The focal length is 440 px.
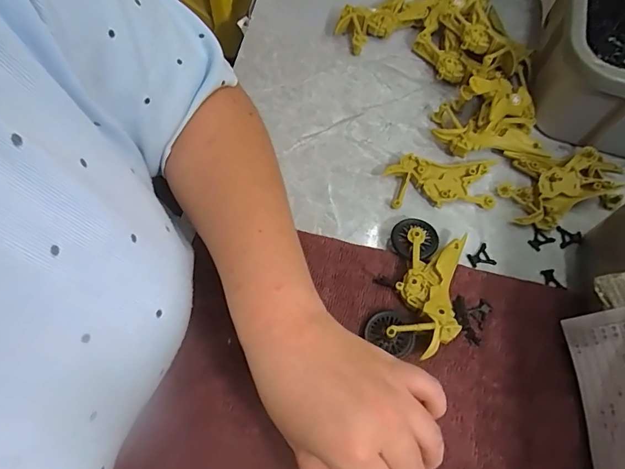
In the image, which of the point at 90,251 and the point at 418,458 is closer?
the point at 90,251

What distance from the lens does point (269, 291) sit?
0.256 m

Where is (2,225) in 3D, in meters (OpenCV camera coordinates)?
(-0.129, -0.004, 0.184)

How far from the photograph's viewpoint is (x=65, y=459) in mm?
219

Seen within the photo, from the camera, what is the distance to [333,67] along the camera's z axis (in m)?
0.457

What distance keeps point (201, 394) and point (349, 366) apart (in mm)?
125

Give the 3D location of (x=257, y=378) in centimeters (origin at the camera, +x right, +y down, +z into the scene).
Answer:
(-3.2, 8.3, 25.3)

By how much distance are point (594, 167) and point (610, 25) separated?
225 mm

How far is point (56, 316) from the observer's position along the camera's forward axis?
0.675 feet

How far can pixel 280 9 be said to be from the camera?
493mm

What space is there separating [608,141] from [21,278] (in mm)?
463

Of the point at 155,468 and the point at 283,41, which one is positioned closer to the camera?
the point at 155,468

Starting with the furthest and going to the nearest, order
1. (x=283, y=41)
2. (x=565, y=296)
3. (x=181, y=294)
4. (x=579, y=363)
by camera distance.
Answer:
(x=283, y=41)
(x=565, y=296)
(x=579, y=363)
(x=181, y=294)

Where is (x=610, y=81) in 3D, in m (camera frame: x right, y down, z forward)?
(0.233, -0.119, 0.336)

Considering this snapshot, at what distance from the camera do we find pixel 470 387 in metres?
0.319

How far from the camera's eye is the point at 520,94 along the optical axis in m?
0.413

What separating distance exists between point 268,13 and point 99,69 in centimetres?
30.5

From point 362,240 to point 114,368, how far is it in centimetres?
21.1

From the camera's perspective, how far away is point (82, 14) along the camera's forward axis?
0.219 m

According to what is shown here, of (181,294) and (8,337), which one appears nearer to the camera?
(8,337)

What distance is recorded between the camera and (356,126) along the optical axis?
0.424 metres

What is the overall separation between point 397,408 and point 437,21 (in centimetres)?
40.5

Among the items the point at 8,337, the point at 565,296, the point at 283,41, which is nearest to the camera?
the point at 8,337
